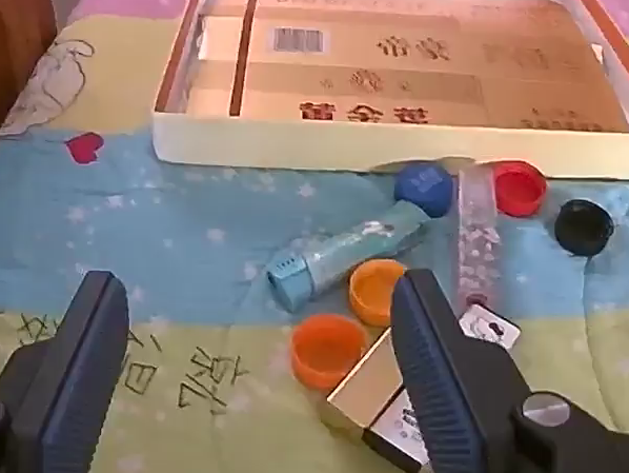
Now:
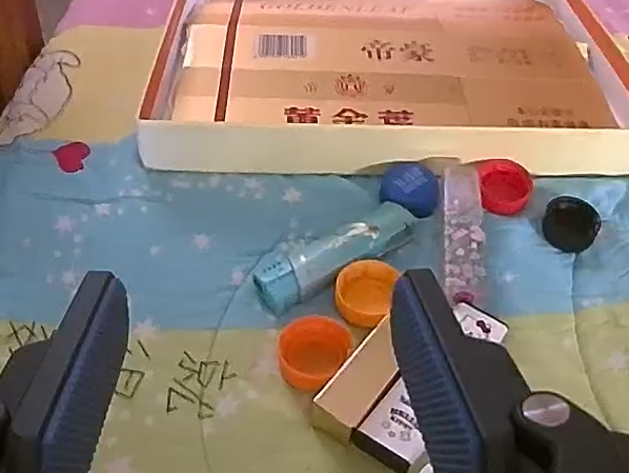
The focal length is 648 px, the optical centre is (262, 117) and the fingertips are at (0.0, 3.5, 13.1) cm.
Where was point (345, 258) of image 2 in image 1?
[359, 257]
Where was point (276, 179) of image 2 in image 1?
[290, 175]
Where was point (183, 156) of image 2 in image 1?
[197, 149]
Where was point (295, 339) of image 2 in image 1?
[308, 337]
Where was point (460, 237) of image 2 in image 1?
[474, 238]
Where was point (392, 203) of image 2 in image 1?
[407, 202]
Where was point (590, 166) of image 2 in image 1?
[603, 170]
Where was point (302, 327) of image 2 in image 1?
[316, 324]
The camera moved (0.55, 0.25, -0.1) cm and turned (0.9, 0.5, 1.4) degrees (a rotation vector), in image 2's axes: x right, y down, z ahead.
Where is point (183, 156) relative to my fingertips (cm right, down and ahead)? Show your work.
In image 1: (197, 149)
Lens distortion: small
With the camera's turn undone = (197, 149) rotated by (-0.9, -0.5, -1.4) degrees = (192, 161)
Shift in x = 192 - 183 = 9 px, too small to triangulate
Estimated depth: about 33.6 cm
Right of the camera = (x - centre x) * depth / focal length = (183 - 262) * 33.6 / 648 = -4.1 cm
Down from the camera = (y - centre y) * depth / focal length = (156 - 117) * 33.6 / 648 = 2.0 cm
From the fingertips = (right, down, depth) - fingertips = (-4.1, 2.0, 33.6) - (0.0, 3.5, 13.1) = (-4.1, -1.5, 20.5) cm
Between the fingers? no
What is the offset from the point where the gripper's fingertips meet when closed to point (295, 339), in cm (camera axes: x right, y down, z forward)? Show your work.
In image 1: (308, 337)
Lens distortion: too large to triangulate
Estimated depth: about 24.9 cm
Right of the camera: about 1.3 cm
Down from the camera: about 8.9 cm
From the fingertips = (right, down, depth) - fingertips = (1.3, 8.9, 24.9) - (0.0, 3.5, 13.1) = (1.3, 5.4, 11.8) cm
Between the fingers? no
